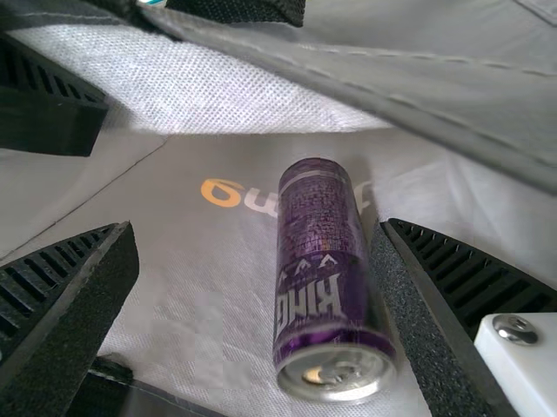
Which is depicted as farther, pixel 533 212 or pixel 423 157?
pixel 423 157

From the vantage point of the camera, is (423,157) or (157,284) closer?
(157,284)

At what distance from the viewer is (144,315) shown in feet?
0.612

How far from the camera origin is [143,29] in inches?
3.80

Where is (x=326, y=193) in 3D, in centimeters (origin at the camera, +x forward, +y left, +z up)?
(24.3, -3.4, 1.0)

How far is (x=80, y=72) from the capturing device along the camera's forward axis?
11.5 centimetres

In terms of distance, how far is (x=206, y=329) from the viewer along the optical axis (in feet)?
0.646

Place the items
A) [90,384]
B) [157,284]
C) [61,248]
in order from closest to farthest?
[61,248]
[90,384]
[157,284]

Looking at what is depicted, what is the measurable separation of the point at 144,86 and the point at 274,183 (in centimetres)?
20.6

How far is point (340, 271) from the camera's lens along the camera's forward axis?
0.190m

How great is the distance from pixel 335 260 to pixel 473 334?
0.131 metres

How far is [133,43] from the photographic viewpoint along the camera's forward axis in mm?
105

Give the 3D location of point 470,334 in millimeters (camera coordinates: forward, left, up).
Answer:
(66, -37, -25)

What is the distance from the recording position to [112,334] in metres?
0.172

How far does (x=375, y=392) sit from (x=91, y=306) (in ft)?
0.509

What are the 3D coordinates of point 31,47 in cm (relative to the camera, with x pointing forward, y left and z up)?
(11.2, 8.2, 5.3)

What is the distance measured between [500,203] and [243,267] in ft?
0.707

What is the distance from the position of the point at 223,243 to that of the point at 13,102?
17.1cm

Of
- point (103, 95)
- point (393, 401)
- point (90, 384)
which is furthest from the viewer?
point (393, 401)

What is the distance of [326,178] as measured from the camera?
254 mm

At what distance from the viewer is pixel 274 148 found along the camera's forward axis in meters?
0.345

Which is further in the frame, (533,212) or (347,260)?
(533,212)

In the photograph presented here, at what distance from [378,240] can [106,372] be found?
0.137 m
